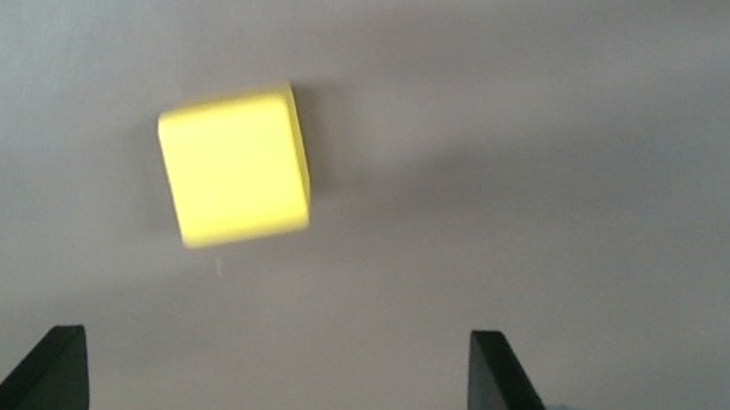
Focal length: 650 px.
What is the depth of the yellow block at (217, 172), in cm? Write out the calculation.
Physical size ≈ 5.2 cm
Edges: (168, 182), (305, 156)
Size in pixels = √((305 − 168)² + (182 − 156)²) = 139 px
Depth = focal length × physical size / size in pixels = 650 × 5.2 / 139 = 24.3 cm
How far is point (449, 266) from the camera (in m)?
0.30
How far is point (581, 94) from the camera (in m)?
0.29
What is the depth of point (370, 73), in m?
0.29
